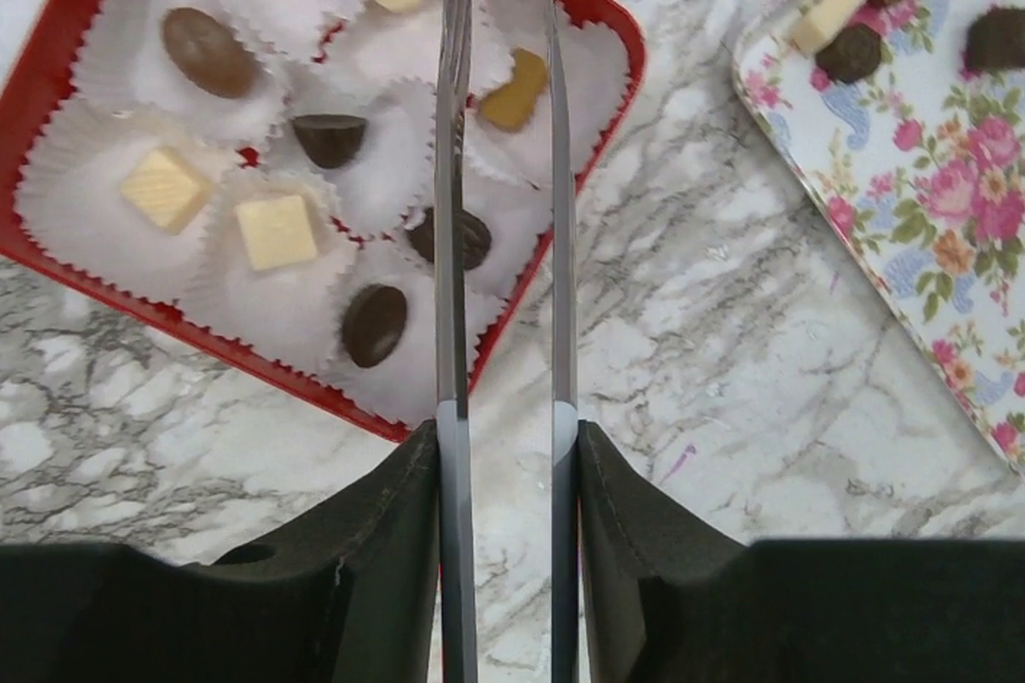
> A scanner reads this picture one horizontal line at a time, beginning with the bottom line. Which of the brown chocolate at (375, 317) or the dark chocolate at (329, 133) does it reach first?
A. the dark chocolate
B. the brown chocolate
B.
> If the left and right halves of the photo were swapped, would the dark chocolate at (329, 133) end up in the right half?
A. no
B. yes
B.
